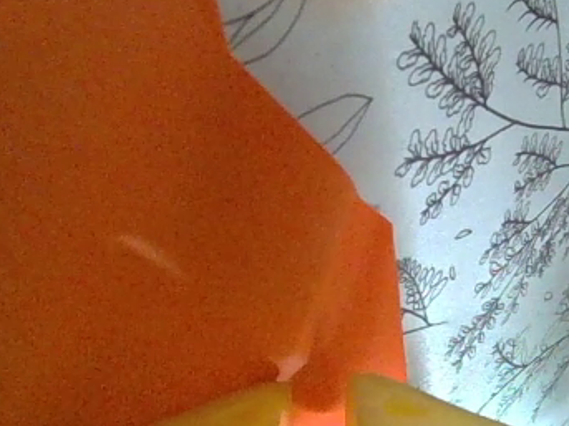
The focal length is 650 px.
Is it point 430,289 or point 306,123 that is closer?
point 306,123

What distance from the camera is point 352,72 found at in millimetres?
76

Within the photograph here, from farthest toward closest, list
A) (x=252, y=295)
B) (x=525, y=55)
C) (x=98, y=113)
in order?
(x=525, y=55), (x=252, y=295), (x=98, y=113)

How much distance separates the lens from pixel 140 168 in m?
0.061

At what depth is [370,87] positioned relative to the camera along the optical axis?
0.080 meters

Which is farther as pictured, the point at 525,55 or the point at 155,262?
the point at 525,55

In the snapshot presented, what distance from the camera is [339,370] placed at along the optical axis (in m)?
0.097

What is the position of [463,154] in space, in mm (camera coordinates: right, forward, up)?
(29, 102, 9)

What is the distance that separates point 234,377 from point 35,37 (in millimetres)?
49

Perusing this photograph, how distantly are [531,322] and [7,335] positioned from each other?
0.131 metres

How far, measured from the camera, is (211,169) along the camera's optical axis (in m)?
0.067

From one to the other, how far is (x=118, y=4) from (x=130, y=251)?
0.079ft

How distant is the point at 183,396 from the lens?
7.8 centimetres

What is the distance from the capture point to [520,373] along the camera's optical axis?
0.552 ft

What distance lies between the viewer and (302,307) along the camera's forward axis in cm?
8.4

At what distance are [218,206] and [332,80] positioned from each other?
0.020 meters

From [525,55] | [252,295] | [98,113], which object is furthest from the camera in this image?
[525,55]

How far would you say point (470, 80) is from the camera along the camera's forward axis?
94 millimetres

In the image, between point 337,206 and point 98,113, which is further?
point 337,206

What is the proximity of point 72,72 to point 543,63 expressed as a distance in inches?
3.26

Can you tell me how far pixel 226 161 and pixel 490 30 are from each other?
0.159 ft

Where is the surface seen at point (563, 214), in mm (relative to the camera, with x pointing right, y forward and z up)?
(62, 142, 0)

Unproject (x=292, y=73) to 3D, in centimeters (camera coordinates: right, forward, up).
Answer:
(0.1, 7.0, 1.5)
